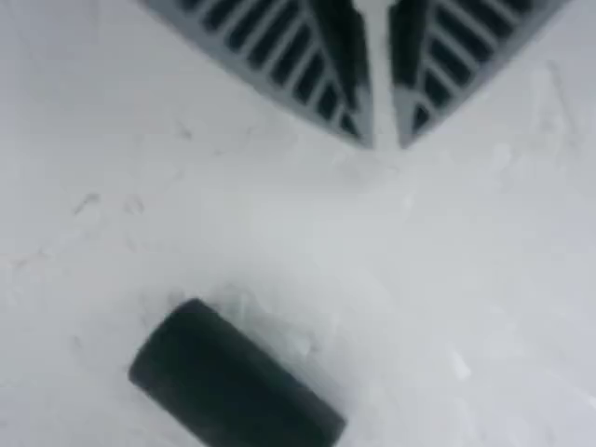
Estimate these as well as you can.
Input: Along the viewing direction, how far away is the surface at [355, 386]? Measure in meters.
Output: 0.143 meters
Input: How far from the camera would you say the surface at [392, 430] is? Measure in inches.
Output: 5.5 inches
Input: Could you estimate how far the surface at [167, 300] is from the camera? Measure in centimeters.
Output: 14.4 centimeters
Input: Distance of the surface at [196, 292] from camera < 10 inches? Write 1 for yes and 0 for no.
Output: 1
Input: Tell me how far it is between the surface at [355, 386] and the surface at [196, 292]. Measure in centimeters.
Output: 6.3 centimeters
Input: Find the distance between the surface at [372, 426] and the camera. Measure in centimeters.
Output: 14.0 centimeters
